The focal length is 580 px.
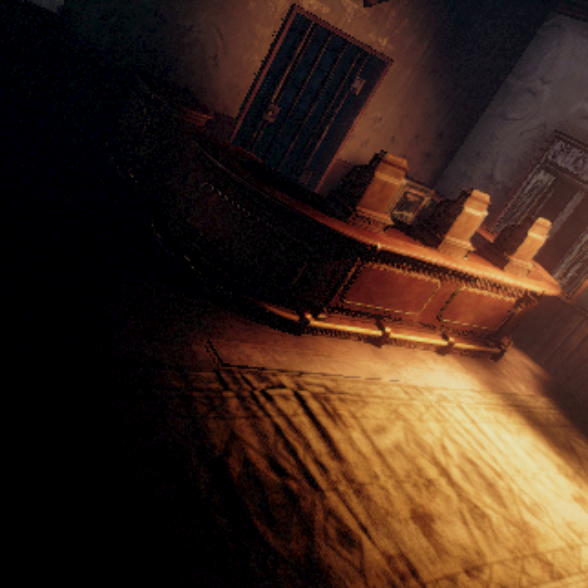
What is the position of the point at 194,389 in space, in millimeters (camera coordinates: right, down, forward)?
(-617, 572, 3523)

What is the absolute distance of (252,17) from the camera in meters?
6.11

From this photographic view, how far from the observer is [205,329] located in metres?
4.23

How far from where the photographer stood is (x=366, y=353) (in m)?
5.32

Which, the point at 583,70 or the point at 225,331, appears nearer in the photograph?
the point at 225,331

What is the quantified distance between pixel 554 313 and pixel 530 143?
232 centimetres

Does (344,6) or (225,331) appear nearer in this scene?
(225,331)

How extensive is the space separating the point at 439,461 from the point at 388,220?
6.24 ft

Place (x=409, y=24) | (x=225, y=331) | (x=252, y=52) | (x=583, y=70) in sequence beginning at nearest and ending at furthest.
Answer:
(x=225, y=331) < (x=252, y=52) < (x=409, y=24) < (x=583, y=70)

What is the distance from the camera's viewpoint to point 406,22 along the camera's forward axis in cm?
711

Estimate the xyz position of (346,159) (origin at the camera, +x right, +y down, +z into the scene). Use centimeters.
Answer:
(67, -184, 798)

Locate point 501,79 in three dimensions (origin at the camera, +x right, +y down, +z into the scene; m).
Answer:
(2.88, -3.06, 8.48)

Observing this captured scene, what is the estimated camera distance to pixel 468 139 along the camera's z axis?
8.84m

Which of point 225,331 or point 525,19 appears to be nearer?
point 225,331

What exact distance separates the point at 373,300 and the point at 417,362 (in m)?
0.91

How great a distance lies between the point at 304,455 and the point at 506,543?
57.2 inches

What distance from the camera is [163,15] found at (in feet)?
18.5

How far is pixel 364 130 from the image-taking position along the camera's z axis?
7.82 metres

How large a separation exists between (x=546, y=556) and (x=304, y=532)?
6.32ft

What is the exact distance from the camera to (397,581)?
3.11 meters

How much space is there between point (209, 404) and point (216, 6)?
4.34 m

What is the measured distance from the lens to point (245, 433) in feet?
11.2

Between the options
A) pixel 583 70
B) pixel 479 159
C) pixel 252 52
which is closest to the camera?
pixel 252 52
